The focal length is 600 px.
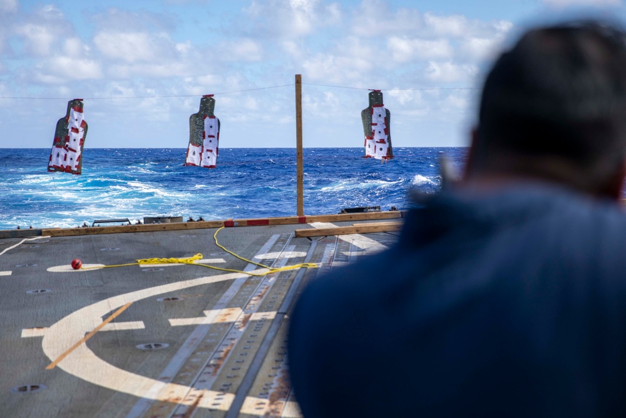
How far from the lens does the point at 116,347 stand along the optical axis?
535cm

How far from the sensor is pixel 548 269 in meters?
0.76

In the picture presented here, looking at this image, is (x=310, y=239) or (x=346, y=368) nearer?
(x=346, y=368)

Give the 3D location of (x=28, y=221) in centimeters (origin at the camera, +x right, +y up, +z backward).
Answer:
(-1436, -63, -3017)

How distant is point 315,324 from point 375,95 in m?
13.4

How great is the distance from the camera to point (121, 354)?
515 cm

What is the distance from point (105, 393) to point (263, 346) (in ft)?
4.51

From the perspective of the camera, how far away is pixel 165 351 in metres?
5.18

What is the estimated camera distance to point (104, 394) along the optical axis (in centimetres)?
433

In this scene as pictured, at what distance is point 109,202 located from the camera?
121 feet

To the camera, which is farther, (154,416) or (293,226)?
(293,226)

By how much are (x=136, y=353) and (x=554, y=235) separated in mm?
4914

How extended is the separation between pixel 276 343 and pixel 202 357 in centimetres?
66

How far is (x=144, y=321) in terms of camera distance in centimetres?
608

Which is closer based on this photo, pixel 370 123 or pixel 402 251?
pixel 402 251

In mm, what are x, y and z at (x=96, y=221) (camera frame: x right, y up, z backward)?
(-4521, -261, -12461)

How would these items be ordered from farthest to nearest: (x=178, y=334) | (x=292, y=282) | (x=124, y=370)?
1. (x=292, y=282)
2. (x=178, y=334)
3. (x=124, y=370)

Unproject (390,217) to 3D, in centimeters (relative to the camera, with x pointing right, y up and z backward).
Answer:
(160, -17, -1236)

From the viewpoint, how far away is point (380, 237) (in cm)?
1046

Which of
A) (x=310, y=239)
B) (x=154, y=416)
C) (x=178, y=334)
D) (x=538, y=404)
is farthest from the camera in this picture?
(x=310, y=239)

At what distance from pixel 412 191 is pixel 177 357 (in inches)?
176

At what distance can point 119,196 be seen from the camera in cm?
4028

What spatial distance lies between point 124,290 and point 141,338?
6.41 ft
